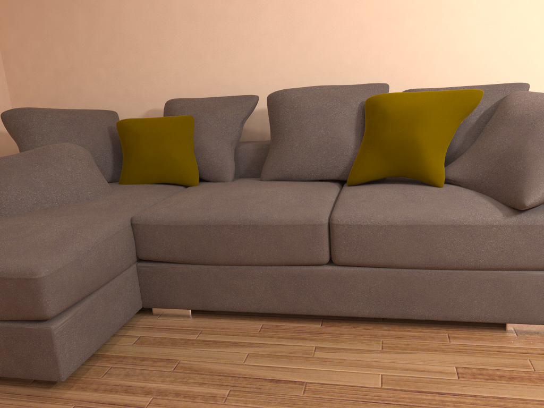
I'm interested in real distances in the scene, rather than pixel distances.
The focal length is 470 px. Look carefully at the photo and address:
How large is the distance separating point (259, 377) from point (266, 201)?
86 centimetres

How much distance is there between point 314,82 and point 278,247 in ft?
5.36

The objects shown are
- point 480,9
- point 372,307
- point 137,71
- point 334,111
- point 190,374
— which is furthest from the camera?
point 137,71

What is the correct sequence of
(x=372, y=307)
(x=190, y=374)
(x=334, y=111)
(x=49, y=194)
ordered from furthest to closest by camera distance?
(x=334, y=111)
(x=49, y=194)
(x=372, y=307)
(x=190, y=374)

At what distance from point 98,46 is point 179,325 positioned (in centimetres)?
245

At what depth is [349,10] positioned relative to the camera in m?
3.22

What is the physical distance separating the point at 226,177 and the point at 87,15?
6.03 ft

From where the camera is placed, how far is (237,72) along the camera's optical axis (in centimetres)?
350

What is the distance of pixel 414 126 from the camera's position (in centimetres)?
240

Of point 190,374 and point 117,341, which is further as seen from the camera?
point 117,341

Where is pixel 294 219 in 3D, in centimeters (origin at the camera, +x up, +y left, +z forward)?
(-7, -10, 216)

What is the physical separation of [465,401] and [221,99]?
2.35 metres

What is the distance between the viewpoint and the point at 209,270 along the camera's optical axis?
233 cm

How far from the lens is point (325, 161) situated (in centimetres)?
276

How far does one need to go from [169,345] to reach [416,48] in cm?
245

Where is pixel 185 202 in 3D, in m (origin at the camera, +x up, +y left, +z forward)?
(0.01, 0.46, 2.49)

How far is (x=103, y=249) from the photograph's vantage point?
6.98ft

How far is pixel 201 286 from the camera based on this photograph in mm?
2358

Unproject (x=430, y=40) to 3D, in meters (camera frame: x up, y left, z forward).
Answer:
(1.10, -1.06, 3.15)

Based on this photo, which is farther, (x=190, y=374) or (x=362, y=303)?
(x=362, y=303)

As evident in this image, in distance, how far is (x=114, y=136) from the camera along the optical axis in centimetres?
333

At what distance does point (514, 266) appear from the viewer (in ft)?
6.49

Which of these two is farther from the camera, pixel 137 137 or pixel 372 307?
pixel 137 137
